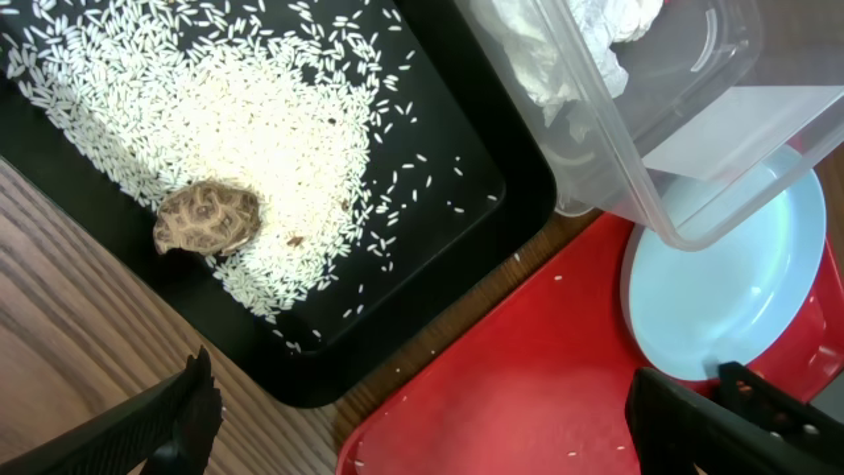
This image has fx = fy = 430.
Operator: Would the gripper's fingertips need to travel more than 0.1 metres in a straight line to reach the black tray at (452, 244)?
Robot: yep
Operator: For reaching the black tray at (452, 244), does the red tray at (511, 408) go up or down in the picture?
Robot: up
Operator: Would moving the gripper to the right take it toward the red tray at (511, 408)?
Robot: yep
